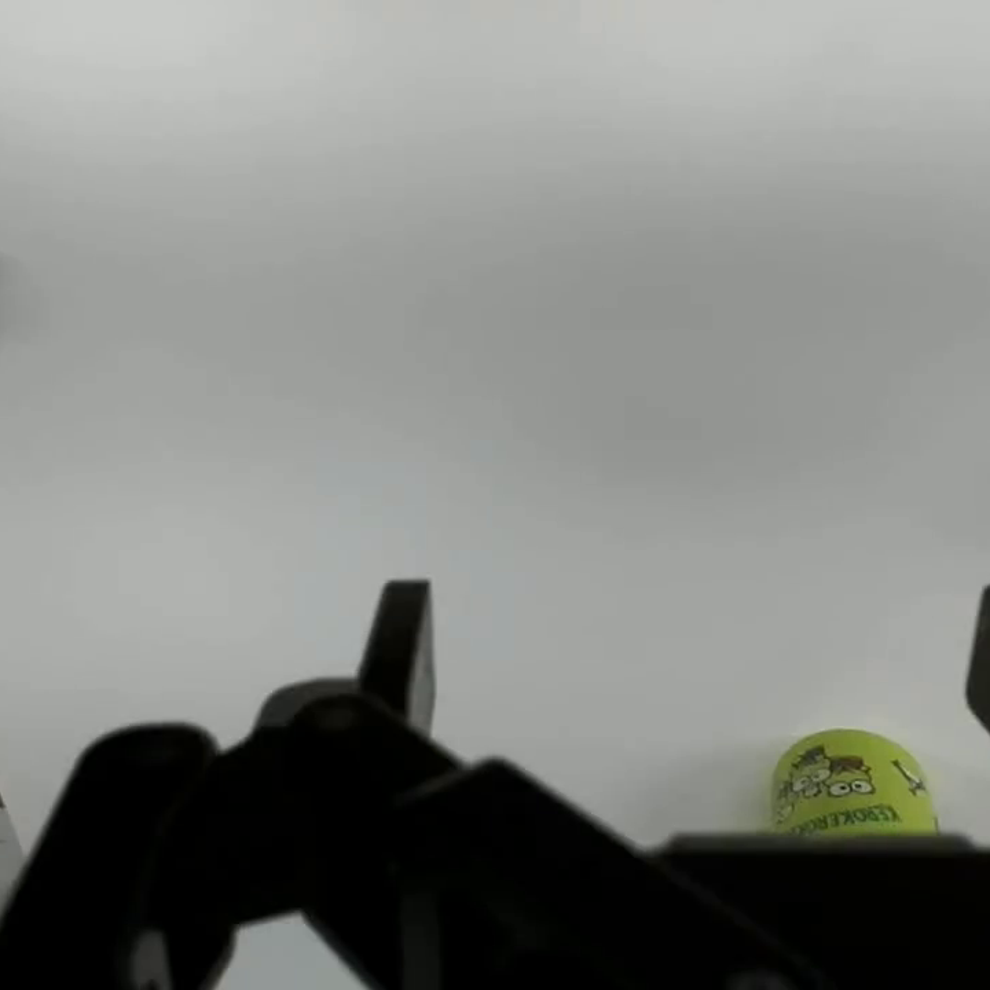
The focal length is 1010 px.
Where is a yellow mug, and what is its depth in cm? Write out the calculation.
Location: (847, 778)
Edges: (772, 782), (924, 782)
Apparent size = 924 - 772 = 152 px
Real size ~ 7.6 cm
Distance from the camera = focal length * real size / apparent size = 1010 * 7.6 / 152 = 50.5 cm
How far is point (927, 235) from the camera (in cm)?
45.0
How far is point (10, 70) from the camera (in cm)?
52.4
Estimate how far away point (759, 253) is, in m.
0.47
